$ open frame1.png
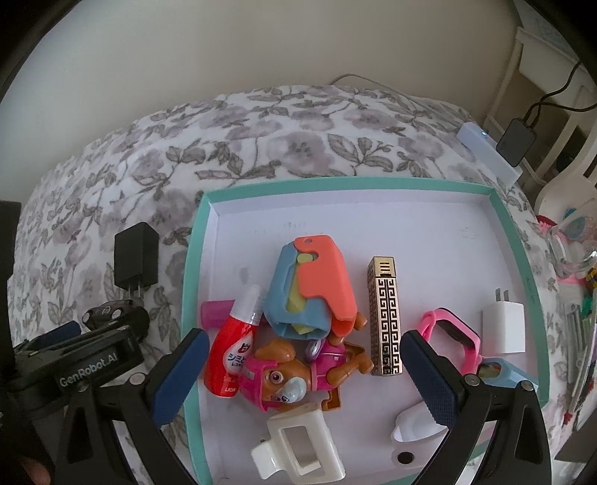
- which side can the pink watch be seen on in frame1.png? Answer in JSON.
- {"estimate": "right"}
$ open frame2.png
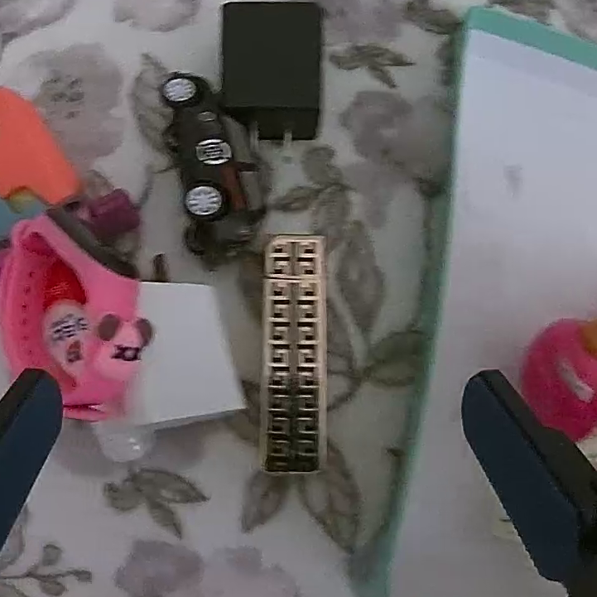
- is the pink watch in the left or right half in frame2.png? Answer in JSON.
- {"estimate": "left"}
